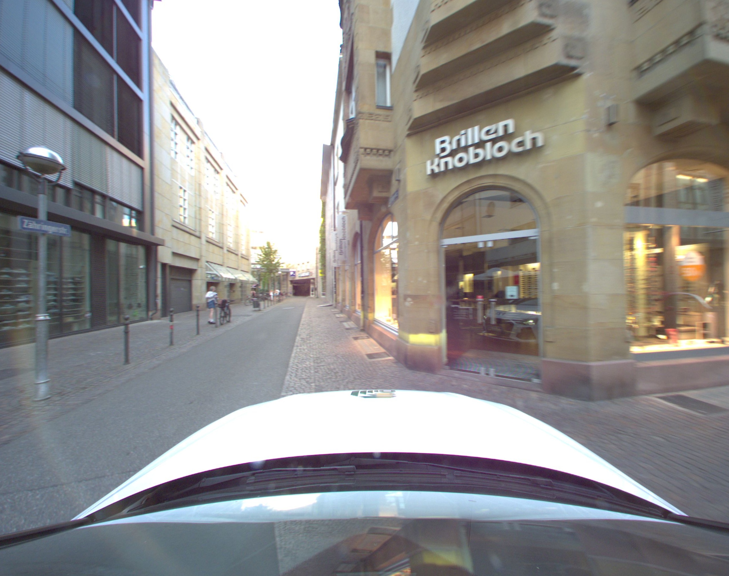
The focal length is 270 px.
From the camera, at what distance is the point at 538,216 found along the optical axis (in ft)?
12.9

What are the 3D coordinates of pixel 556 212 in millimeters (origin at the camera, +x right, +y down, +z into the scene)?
(2565, -1008, 3749)

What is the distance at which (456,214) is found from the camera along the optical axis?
6.24m

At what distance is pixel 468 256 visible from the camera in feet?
55.2

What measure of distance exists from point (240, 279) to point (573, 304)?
28.6m

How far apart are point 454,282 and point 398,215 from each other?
1831 cm

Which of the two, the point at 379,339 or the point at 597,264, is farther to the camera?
the point at 379,339

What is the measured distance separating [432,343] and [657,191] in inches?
238

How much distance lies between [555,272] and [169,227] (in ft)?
62.8

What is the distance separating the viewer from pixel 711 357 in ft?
13.4

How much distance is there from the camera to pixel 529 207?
403 centimetres

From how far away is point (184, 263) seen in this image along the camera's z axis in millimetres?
18392

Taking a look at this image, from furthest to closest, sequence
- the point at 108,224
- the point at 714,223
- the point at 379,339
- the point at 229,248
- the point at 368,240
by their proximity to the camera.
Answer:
the point at 229,248, the point at 108,224, the point at 368,240, the point at 379,339, the point at 714,223

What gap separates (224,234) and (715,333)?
2985 cm

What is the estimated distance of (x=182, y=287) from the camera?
19226 mm

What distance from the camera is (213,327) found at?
11.6 m

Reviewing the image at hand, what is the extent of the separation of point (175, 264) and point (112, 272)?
151 inches

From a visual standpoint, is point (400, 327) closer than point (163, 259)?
Yes

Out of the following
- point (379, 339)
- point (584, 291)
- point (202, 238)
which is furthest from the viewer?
point (202, 238)

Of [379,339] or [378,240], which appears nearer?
[379,339]

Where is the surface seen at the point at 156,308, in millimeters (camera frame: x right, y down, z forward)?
(-11048, 1125, 14159)

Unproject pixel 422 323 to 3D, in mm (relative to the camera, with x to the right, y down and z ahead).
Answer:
(925, 641, 4825)

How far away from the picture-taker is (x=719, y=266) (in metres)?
5.14
